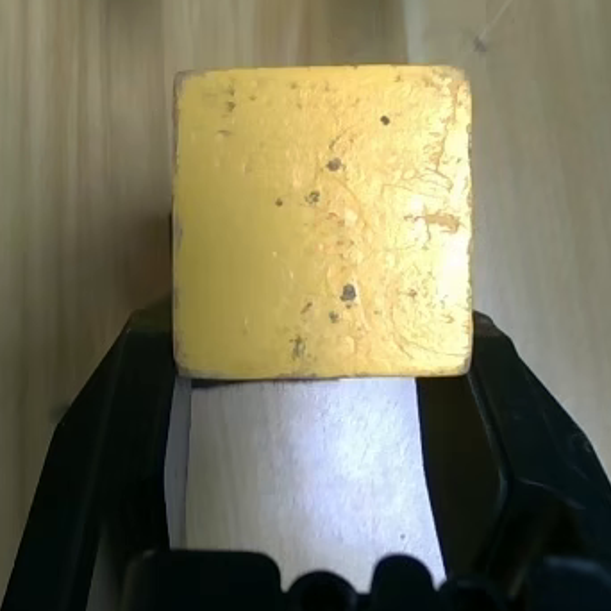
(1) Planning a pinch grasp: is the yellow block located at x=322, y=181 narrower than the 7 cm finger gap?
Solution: yes
